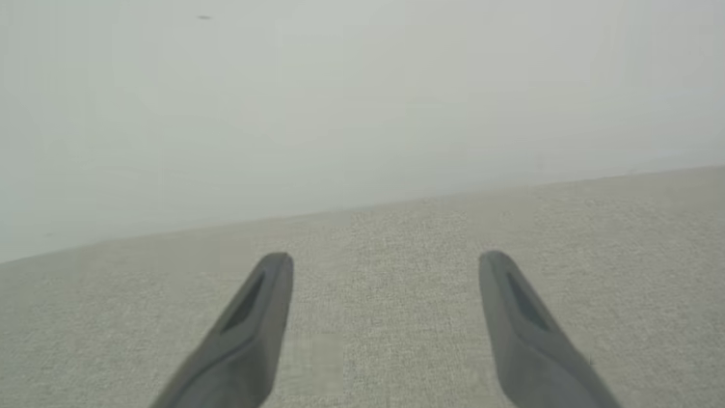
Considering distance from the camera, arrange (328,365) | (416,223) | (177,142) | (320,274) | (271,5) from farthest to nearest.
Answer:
(177,142) → (271,5) → (416,223) → (320,274) → (328,365)

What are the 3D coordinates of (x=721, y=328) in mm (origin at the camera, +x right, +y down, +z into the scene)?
(187, 64, 223)

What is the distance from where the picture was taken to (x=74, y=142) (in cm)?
59.9

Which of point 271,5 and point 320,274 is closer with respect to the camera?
point 320,274

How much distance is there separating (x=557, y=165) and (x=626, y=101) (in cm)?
11.1

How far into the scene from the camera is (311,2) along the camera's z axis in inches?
20.50

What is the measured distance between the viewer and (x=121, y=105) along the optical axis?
57.6cm

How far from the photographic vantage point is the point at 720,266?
265 mm

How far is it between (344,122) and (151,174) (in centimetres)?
25.2

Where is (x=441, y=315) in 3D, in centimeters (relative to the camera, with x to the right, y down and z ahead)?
(4.6, 6.5, 26.7)

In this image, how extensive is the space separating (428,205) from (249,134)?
276 mm

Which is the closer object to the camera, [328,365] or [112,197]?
[328,365]

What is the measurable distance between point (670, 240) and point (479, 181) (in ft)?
1.044

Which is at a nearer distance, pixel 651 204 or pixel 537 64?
pixel 651 204

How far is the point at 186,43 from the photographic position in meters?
0.542

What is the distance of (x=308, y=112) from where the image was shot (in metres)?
0.573

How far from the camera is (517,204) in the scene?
0.384 m

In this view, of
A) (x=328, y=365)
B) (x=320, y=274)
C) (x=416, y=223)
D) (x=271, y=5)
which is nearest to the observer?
(x=328, y=365)

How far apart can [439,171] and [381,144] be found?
83 millimetres

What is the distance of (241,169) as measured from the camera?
607 millimetres

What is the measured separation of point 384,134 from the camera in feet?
1.913

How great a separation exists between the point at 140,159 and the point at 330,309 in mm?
421

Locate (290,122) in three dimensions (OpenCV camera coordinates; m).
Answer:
(-0.084, -0.097, 0.580)
